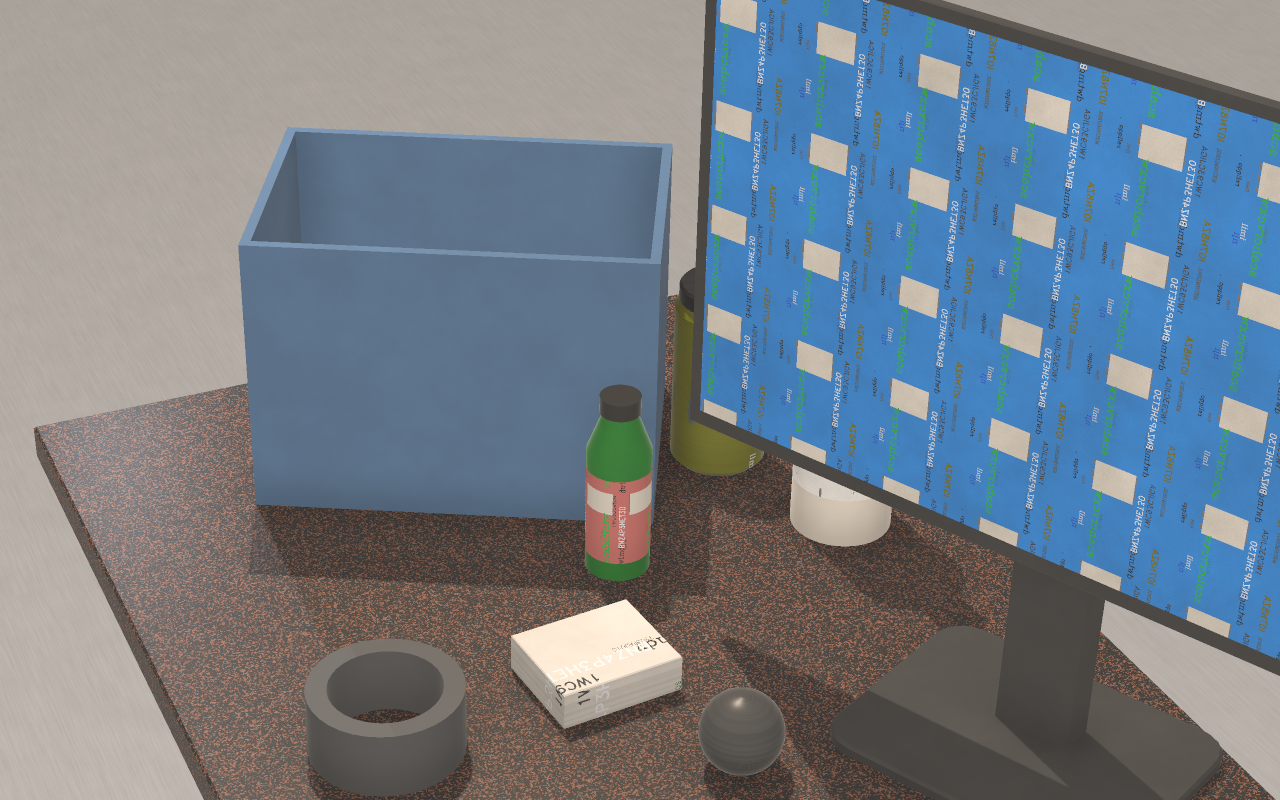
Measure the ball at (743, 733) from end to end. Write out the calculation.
Real size ≈ 5.6 cm
Edges: (710, 700), (772, 762)
Size in the image = sqrt((772 - 710)^2 + (762 - 700)^2) = 88 px
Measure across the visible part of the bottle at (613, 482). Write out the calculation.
Real size ≈ 4.6 cm
Edges: (586, 482), (651, 483)
Size in the image = sqrt((651 - 586)^2 + (483 - 482)^2) = 65 px
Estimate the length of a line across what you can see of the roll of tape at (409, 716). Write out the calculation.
Real size ≈ 10.1 cm
Edges: (306, 719), (465, 715)
Size in the image = sqrt((465 - 306)^2 + (719 - 715)^2) = 159 px
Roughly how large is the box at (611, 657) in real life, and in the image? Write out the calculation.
Real size ≈ 9.8 cm
Edges: (527, 685), (664, 640)
Size in the image = sqrt((664 - 527)^2 + (685 - 640)^2) = 144 px
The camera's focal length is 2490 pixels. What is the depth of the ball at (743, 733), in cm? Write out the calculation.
Distance from the camera = focal length * real size / size in the image = 2490 * 5.6 / 88 = 158.5 cm
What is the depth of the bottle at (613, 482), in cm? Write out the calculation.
Distance from the camera = focal length * real size / size in the image = 2490 * 4.6 / 65 = 176.2 cm
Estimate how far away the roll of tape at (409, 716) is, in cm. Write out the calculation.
Distance from the camera = focal length * real size / size in the image = 2490 * 10.1 / 159 = 158.2 cm
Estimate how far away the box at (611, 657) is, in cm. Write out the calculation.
Distance from the camera = focal length * real size / size in the image = 2490 * 9.8 / 144 = 169.5 cm
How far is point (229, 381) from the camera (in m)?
3.513
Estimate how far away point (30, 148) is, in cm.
414.9
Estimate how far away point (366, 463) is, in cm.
185.1
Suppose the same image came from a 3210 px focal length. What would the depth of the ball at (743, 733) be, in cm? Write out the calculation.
Distance from the camera = focal length * real size / size in the image = 3210 * 5.6 / 88 = 204.3 cm
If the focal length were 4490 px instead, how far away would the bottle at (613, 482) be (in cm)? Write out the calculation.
Distance from the camera = focal length * real size / size in the image = 4490 * 4.6 / 65 = 317.8 cm
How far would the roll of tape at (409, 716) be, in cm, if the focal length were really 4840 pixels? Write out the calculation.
Distance from the camera = focal length * real size / size in the image = 4840 * 10.1 / 159 = 307.4 cm
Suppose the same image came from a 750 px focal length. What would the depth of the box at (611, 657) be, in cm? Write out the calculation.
Distance from the camera = focal length * real size / size in the image = 750 * 9.8 / 144 = 51.0 cm
